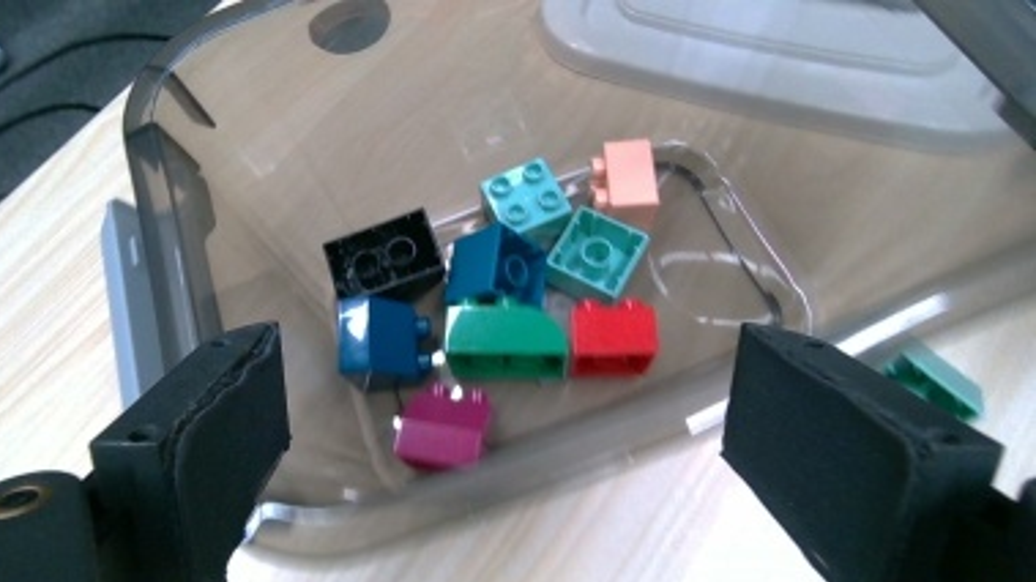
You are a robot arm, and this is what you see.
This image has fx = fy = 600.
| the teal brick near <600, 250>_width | 3 centimeters |
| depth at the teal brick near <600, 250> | 25 centimeters |
